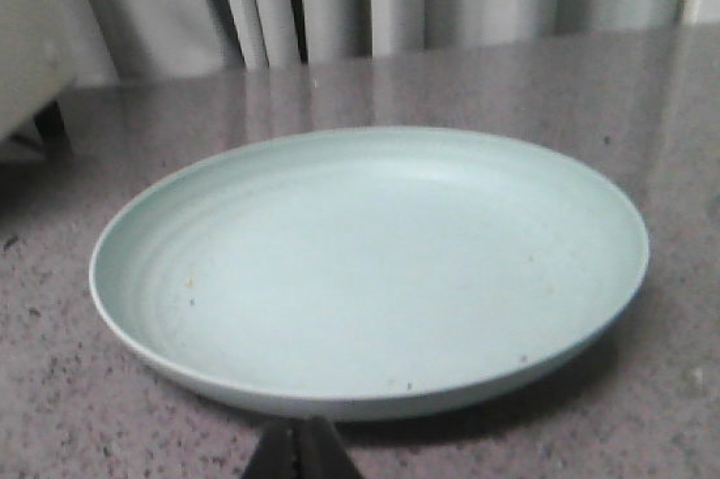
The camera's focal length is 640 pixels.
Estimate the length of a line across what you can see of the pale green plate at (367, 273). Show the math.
Real size: about 18.2 cm
Opposite edges: (94, 293), (647, 254)
Size in pixels = sqrt((647 - 94)^2 + (293 - 254)^2) = 554 px
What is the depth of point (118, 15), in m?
0.580
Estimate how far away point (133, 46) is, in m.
0.594
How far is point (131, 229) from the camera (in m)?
0.268
